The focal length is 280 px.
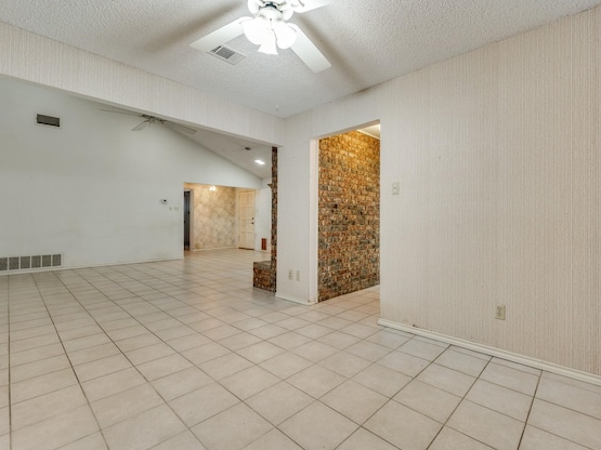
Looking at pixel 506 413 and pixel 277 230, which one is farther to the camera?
pixel 277 230

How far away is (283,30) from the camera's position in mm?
1716

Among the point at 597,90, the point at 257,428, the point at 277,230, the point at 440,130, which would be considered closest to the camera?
the point at 257,428

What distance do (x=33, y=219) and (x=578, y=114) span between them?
27.8 feet

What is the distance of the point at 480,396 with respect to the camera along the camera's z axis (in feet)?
5.88

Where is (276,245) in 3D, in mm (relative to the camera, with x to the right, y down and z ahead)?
(-345, 303, 4371)

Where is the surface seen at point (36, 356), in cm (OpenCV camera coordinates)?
(-215, 108, 248)

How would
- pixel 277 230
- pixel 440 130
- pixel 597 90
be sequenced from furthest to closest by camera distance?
pixel 277 230 → pixel 440 130 → pixel 597 90

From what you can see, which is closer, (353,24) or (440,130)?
(353,24)

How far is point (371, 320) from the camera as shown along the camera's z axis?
325cm

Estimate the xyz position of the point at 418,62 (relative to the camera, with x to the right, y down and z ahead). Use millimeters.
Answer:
(1136, -1559, 2630)

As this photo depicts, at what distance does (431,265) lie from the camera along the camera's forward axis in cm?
271

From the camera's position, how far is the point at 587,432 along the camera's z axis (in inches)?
57.0

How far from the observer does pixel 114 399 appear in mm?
1875

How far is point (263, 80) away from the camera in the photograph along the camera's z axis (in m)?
3.03

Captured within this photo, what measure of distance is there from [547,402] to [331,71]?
314cm

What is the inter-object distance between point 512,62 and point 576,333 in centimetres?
218

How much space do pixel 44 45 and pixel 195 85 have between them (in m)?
1.21

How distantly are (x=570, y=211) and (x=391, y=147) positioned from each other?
1630 mm

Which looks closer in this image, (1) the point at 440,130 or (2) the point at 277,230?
(1) the point at 440,130

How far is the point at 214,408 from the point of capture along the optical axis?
5.76 feet

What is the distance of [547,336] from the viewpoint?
2.07 metres

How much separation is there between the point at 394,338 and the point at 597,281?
1.62 meters
